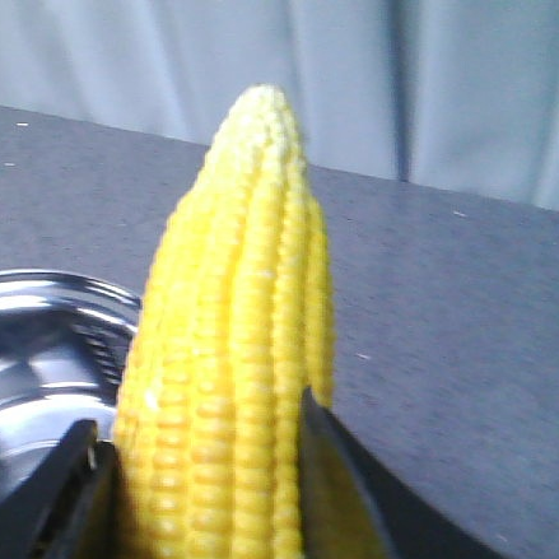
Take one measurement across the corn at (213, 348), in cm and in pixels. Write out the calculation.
Actual size ≈ 3.9 cm
Edges: (132, 346), (331, 352)
Apparent size = √((331 − 132)² + (352 − 346)²) = 199 px
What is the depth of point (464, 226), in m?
0.515
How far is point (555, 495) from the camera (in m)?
0.353
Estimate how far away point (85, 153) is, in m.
0.684
